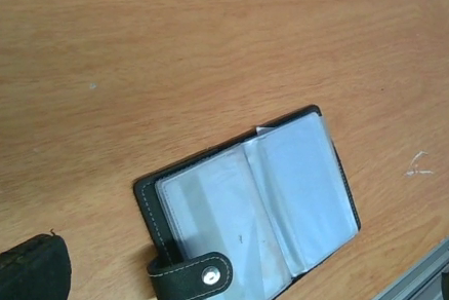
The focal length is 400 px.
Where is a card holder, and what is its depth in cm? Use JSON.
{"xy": [246, 215], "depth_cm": 24.7}
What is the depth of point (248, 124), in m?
0.273
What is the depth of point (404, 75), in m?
0.398
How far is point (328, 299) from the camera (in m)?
0.286
